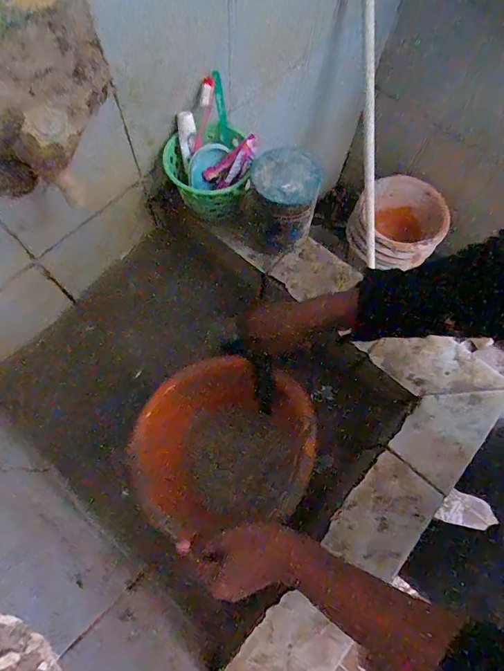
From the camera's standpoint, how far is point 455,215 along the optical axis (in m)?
1.134

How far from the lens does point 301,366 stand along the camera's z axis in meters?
0.582

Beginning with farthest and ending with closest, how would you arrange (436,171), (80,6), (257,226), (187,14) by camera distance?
(436,171), (257,226), (187,14), (80,6)

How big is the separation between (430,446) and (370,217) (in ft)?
2.170

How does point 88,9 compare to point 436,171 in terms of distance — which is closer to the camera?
point 88,9

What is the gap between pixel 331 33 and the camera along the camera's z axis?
0.726 metres

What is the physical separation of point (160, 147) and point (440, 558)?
2.229 ft

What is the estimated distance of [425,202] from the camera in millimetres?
1127

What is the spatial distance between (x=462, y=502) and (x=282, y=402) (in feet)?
0.868

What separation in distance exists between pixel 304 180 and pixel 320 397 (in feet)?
1.007

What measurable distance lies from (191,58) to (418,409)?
22.81 inches

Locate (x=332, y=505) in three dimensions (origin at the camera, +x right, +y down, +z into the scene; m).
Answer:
(0.109, 0.229, 0.525)

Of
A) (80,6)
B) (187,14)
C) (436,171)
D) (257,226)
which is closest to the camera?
(80,6)

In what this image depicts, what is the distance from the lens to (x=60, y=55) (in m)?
0.408

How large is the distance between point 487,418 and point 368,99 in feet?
2.186

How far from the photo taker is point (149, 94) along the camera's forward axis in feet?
1.725

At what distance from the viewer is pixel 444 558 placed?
1.584ft

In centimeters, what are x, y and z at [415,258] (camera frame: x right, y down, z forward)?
(44.4, -21.0, 105.9)

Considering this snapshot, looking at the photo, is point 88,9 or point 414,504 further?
point 414,504

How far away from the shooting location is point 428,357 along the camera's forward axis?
0.585 m

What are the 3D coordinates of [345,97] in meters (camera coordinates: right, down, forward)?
(0.196, -0.497, 0.816)

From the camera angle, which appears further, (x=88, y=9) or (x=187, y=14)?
(x=187, y=14)

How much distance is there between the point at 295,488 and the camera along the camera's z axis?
1.760ft
